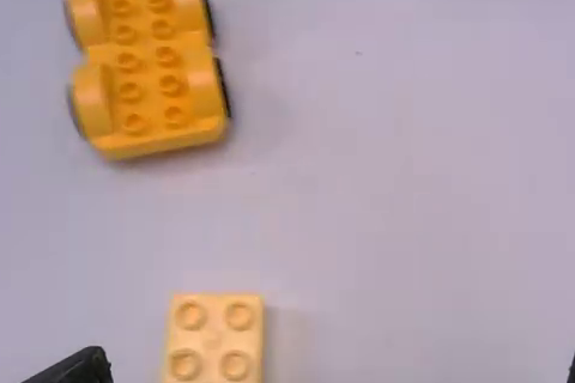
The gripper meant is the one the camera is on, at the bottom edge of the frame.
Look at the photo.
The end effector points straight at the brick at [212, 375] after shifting 4.1cm to the left and 4.2cm down.
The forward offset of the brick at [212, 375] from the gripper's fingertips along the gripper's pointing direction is 3.9cm.
